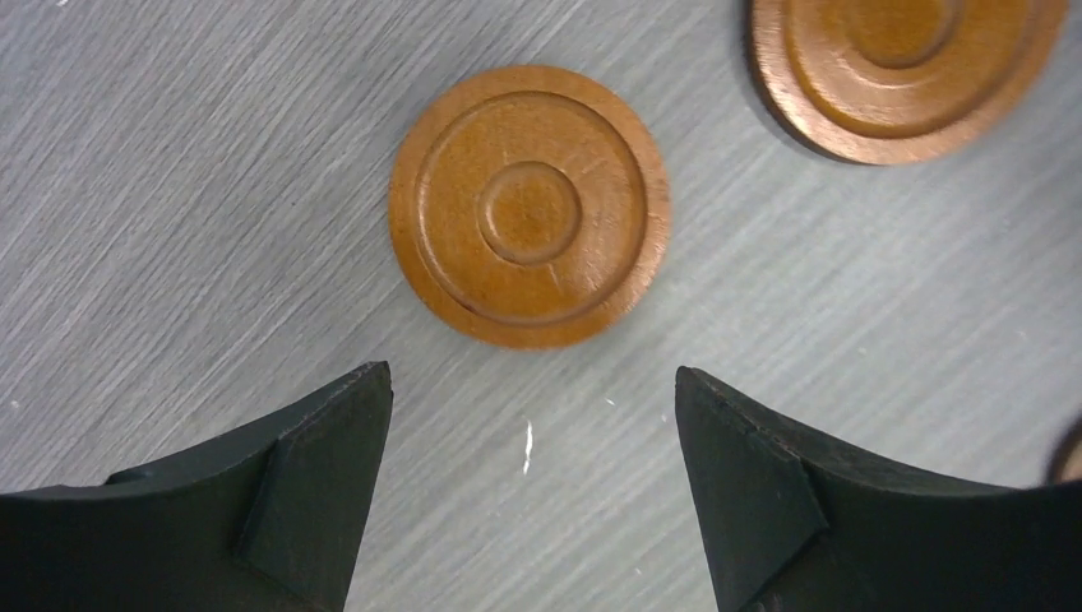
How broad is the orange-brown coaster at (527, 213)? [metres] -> 0.107
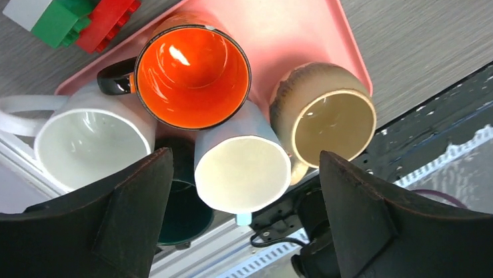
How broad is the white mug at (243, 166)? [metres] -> 0.079
